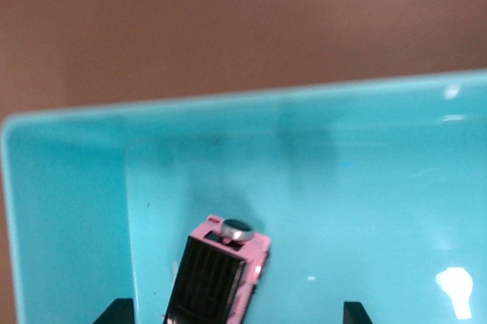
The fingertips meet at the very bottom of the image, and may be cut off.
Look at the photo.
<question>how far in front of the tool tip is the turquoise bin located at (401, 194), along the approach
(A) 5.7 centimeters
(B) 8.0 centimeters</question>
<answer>(B)</answer>
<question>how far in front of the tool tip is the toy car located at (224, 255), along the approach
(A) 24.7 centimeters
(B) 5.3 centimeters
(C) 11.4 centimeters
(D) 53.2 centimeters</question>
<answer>(B)</answer>
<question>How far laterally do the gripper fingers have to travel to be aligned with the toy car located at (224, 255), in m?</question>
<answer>0.013 meters left</answer>
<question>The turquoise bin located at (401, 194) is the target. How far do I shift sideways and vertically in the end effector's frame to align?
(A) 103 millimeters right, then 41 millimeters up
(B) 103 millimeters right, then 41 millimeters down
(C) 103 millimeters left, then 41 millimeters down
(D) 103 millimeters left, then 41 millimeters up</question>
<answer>(A)</answer>
